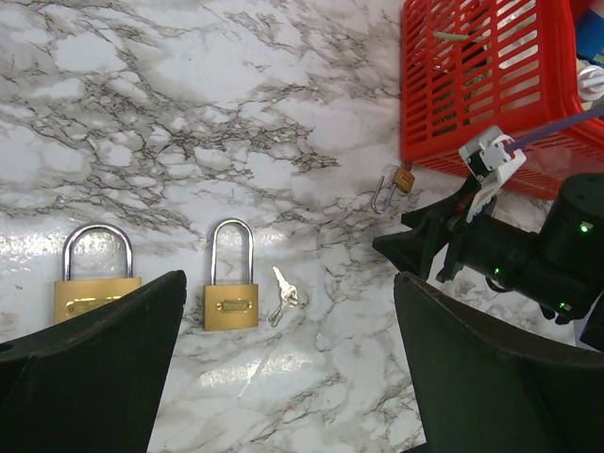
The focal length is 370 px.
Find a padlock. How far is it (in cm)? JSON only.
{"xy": [229, 304], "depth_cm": 37.1}
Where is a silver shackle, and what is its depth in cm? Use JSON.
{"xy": [92, 226], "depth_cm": 32.8}
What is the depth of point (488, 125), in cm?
39.0
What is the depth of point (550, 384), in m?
0.054
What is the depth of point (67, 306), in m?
0.303
